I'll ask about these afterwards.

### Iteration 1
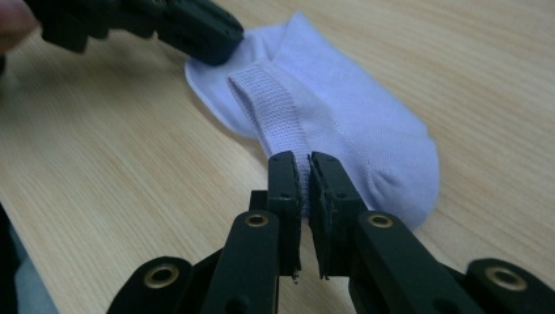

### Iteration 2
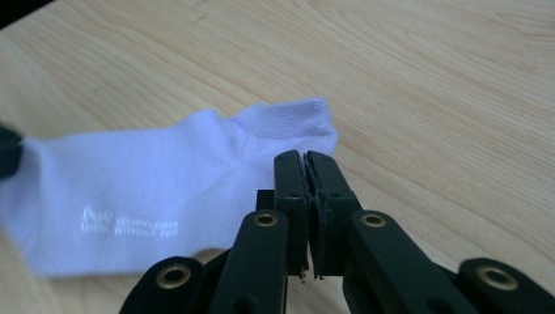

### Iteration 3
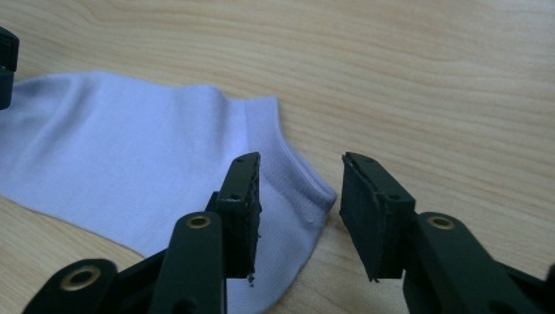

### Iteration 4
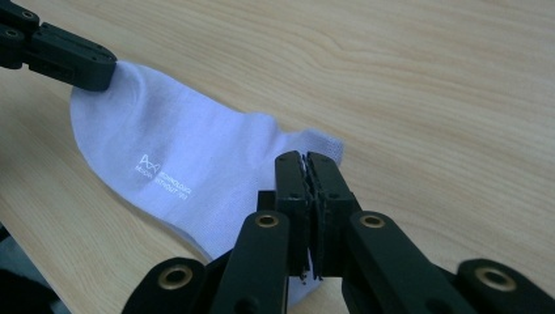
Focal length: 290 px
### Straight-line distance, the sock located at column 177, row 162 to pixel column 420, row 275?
Approximately 6.2 inches.

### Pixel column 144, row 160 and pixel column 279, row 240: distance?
Approximately 5.7 inches.

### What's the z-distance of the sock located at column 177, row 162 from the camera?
Approximately 7.2 inches.

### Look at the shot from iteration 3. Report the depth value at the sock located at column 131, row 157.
Approximately 5.4 inches.

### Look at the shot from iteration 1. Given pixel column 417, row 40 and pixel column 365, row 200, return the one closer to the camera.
Pixel column 365, row 200.

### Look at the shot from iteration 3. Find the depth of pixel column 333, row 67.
Approximately 6.1 inches.

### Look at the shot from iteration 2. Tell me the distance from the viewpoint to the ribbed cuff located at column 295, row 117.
Approximately 5.6 inches.

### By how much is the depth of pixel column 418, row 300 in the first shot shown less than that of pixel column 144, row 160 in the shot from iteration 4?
5.3 inches.

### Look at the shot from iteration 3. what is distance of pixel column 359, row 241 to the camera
Approximately 3.3 inches.

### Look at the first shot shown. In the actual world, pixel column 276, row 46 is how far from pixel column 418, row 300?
Approximately 5.6 inches.

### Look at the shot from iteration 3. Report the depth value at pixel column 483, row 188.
Approximately 4.6 inches.

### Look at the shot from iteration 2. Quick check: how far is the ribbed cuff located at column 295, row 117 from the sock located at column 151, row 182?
Approximately 3.0 inches.

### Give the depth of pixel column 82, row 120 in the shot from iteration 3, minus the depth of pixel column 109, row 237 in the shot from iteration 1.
0.9 inches.

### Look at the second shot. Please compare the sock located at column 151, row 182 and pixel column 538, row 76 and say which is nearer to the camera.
The sock located at column 151, row 182.

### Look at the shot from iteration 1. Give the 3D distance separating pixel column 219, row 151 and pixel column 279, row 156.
Approximately 2.1 inches.

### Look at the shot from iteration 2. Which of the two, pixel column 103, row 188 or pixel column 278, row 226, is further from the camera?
Pixel column 103, row 188.

